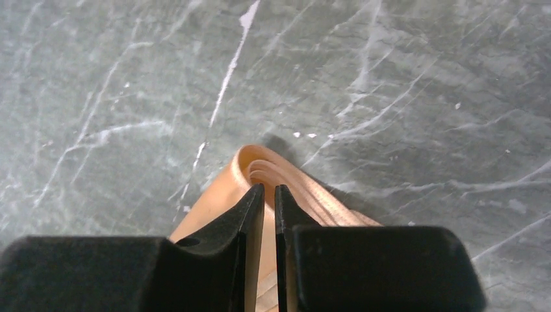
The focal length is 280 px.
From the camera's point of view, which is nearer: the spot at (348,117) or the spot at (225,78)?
spot at (348,117)
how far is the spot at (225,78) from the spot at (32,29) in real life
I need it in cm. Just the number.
26.3
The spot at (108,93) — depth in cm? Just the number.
27.1
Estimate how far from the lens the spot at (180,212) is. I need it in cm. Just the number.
24.9
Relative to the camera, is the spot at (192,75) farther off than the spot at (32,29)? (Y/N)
N
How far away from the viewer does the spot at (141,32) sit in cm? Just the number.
24.6
